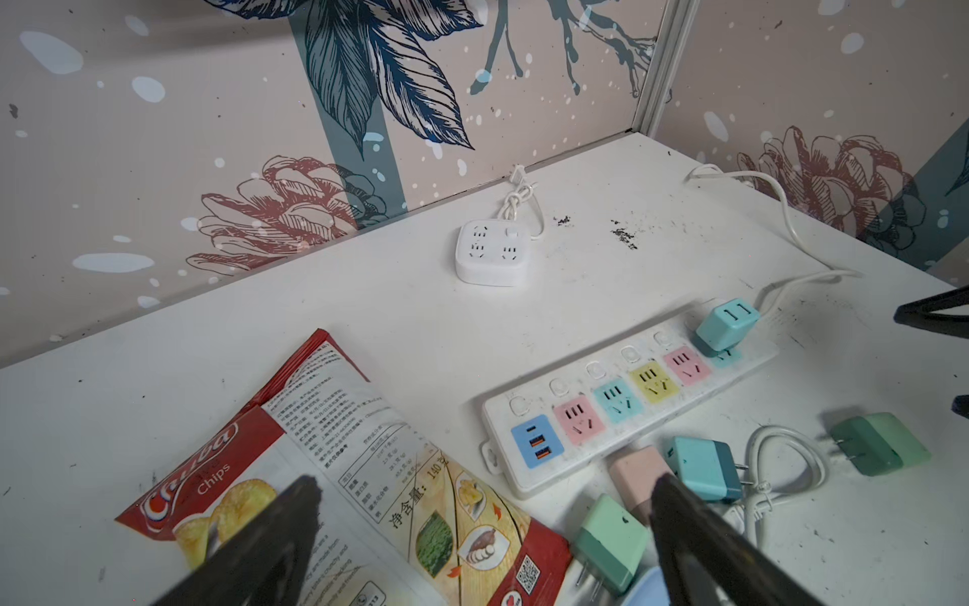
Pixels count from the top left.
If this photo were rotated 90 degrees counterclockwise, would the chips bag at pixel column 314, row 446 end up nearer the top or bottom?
bottom
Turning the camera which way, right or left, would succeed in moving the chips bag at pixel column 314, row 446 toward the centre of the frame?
left
